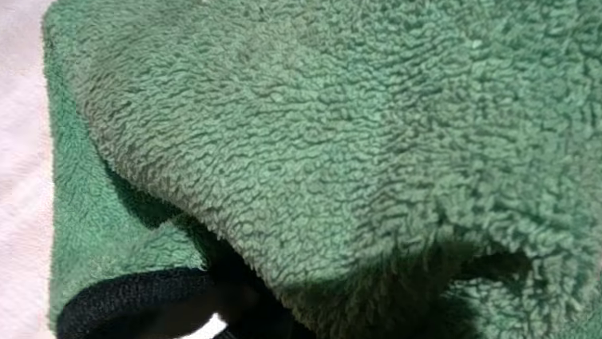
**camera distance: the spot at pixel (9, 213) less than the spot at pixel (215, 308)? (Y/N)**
N

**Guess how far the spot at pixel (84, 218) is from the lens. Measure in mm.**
By my estimate, the spot at pixel (84, 218) is 117 mm from the camera.

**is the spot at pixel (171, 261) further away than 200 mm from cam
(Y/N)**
N

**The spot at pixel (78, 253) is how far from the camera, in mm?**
From the lens, the spot at pixel (78, 253) is about 115 mm away.

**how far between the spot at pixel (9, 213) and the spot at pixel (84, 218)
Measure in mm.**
The spot at pixel (9, 213) and the spot at pixel (84, 218) are 43 mm apart.

